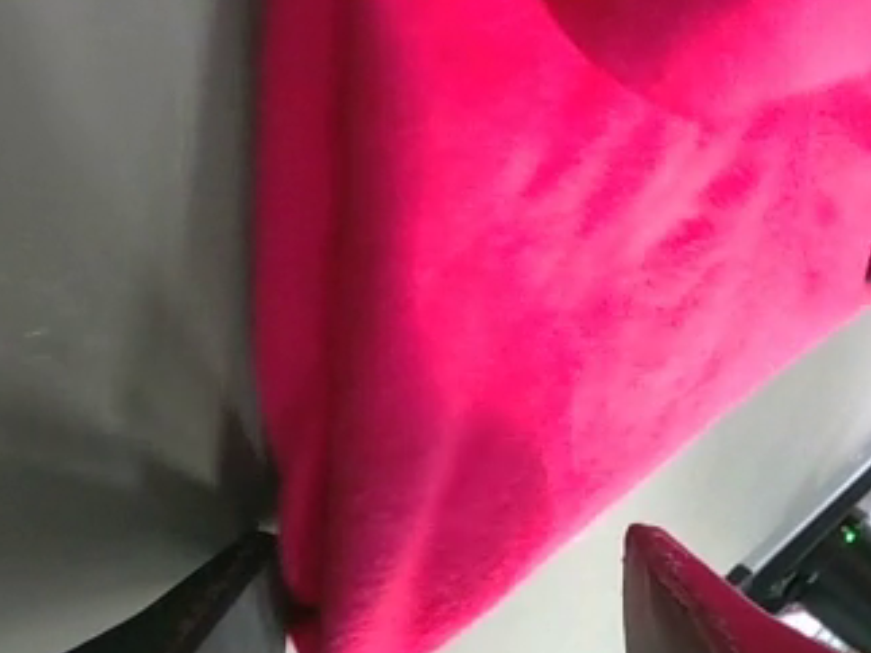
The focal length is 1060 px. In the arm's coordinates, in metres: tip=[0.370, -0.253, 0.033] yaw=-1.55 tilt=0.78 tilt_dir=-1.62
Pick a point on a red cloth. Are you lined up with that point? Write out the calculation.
Red cloth: at (594, 149)
Going straight down, the gripper lands at: (449, 550)
Gap right in the picture: about 0.029 m
Gap up in the picture: about 0.051 m
Picture right, in the arm's axes = (cos(yaw), sin(yaw)) = (cos(-1.55), sin(-1.55)) = (0.021, -1.000)
Picture up, in the arm's axes = (-sin(yaw), cos(yaw)) = (1.000, 0.021)
Move = gap right * picture right + gap up * picture up = 0.029 * (0.021, -1.000) + 0.051 * (1.000, 0.021) = (0.052, -0.028) m
Target = tip + move = (0.370, -0.253) + (0.052, -0.028) = (0.422, -0.281) m
Distance to move = sqrt(0.052^2 + (-0.028)^2) = 0.059 m
Lined up (within 0.02 m)? 0.059 >= 0.02, so no
